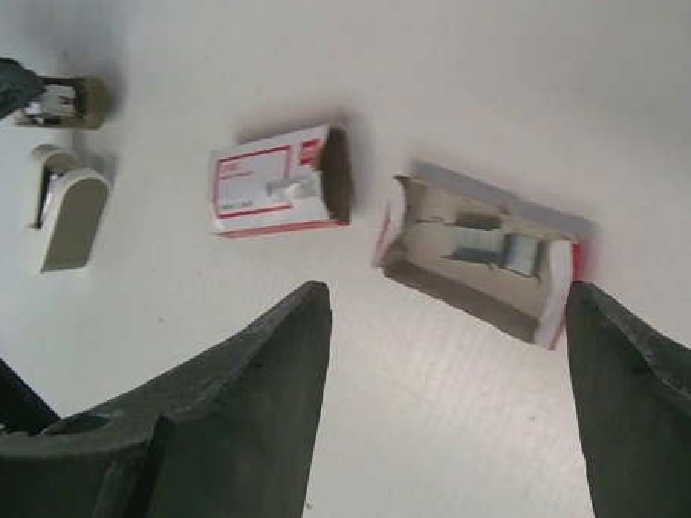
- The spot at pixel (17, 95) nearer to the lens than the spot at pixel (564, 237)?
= No.
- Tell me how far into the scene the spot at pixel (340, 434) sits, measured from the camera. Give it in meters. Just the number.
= 0.287
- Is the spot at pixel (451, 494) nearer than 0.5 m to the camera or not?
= Yes.
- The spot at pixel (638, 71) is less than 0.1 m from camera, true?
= No.
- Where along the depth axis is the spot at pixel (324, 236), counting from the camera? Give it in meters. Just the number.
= 0.281
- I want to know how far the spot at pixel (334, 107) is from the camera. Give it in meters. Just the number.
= 0.272
